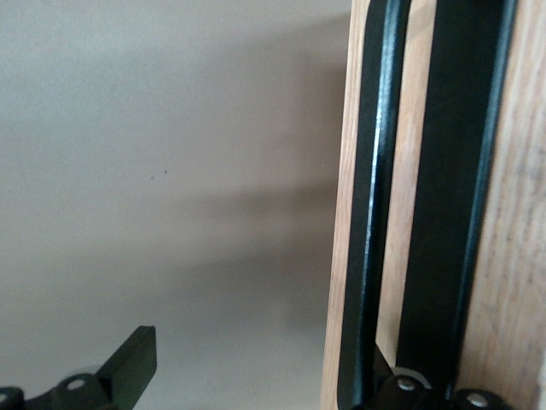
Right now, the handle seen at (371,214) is 89mm from the gripper tips.
